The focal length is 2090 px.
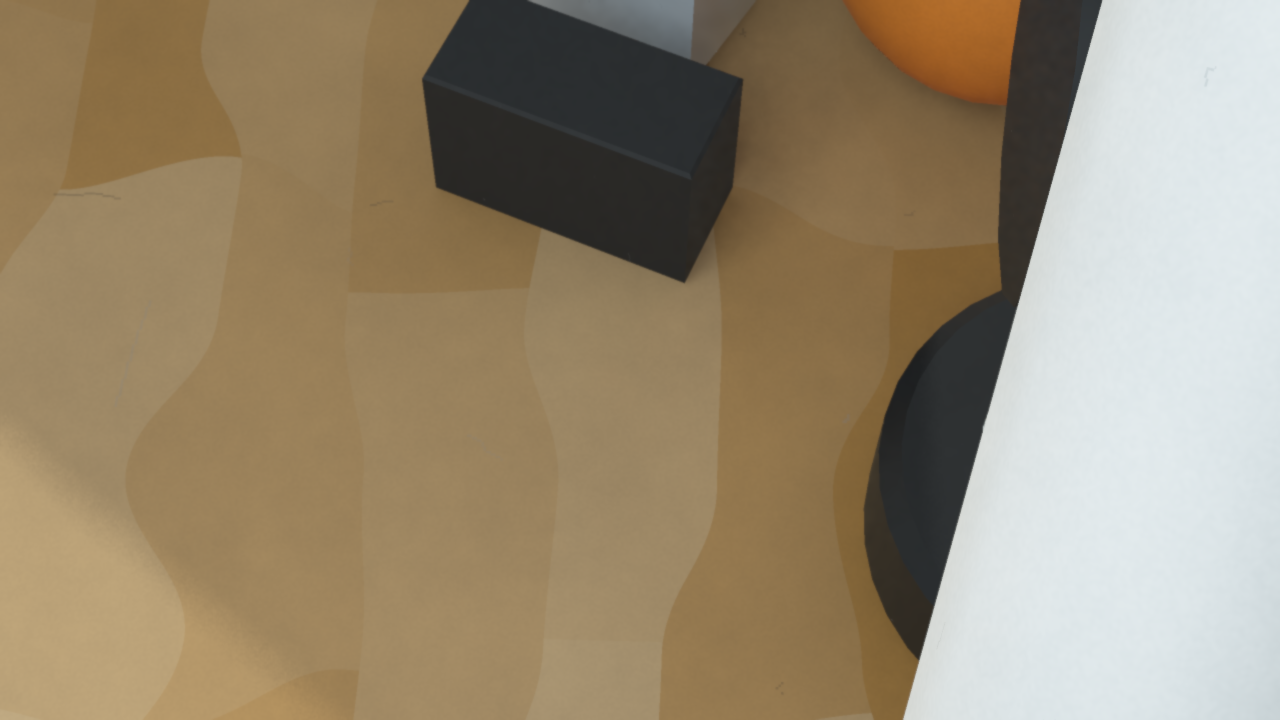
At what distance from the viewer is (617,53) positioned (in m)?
0.439

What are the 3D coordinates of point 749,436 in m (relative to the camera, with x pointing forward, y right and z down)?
(0.445, 0.023, 0.016)

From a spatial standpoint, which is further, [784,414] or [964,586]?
[784,414]

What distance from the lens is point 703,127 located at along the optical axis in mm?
431

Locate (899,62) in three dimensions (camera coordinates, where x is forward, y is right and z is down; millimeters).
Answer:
(462, 57, -66)

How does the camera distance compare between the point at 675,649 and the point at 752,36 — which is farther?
the point at 752,36

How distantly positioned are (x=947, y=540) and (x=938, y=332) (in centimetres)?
4.7

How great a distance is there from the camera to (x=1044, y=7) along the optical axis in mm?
298

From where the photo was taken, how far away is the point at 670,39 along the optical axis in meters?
0.475

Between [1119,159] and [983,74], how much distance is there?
250 mm

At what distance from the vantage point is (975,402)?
41.0 centimetres

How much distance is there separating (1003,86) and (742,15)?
0.073m

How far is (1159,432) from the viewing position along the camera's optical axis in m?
0.198

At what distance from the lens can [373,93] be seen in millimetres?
486

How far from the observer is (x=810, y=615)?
16.77 inches

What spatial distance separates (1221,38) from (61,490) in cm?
30.5

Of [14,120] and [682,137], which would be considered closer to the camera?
[682,137]
